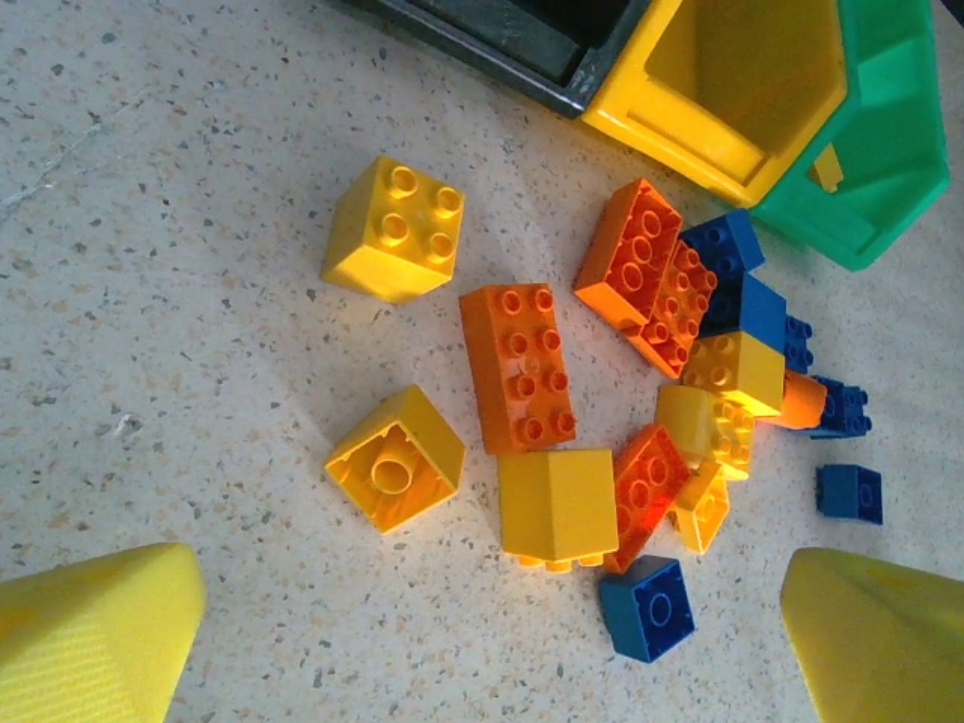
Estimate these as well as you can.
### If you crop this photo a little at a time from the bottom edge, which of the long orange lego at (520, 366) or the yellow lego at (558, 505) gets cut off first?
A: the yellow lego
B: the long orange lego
A

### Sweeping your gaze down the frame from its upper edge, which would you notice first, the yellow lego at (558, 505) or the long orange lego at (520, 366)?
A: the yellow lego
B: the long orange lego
B

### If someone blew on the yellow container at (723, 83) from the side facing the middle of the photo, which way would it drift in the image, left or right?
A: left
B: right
B

